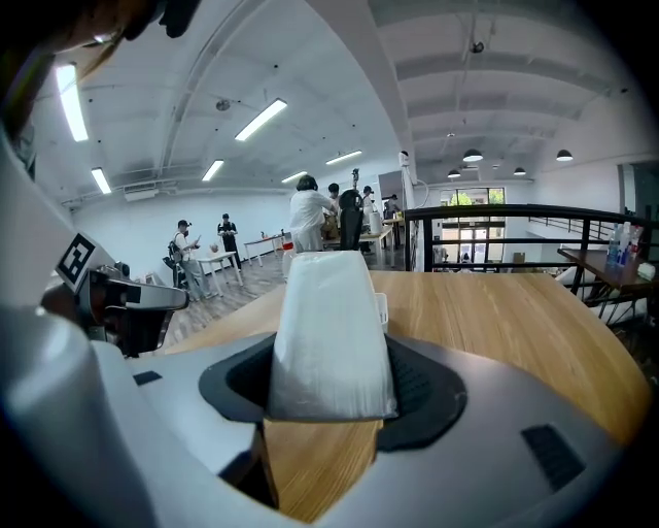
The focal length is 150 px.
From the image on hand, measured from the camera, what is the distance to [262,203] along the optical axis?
5434mm

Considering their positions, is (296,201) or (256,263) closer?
(296,201)

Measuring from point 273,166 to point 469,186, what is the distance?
6.968m

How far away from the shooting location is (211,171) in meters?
3.160

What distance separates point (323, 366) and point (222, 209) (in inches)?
233.74

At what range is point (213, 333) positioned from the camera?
0.404 m

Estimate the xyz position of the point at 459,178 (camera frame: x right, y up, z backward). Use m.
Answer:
(4.438, 2.794, -4.092)

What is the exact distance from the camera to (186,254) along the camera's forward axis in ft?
8.143

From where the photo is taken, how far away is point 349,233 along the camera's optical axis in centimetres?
122.5

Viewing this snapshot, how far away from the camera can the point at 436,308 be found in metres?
0.377

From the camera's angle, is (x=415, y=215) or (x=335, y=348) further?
(x=415, y=215)

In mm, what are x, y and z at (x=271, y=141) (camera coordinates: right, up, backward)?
(-1630, 3249, -3527)

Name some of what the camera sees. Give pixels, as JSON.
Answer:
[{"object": "black railing", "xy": [515, 218]}]

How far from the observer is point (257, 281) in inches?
127.70

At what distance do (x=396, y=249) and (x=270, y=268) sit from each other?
3.351 meters

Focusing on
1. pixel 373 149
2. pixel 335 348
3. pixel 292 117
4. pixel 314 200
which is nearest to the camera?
pixel 335 348

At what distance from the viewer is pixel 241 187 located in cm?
488.5

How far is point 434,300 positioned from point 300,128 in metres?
4.641
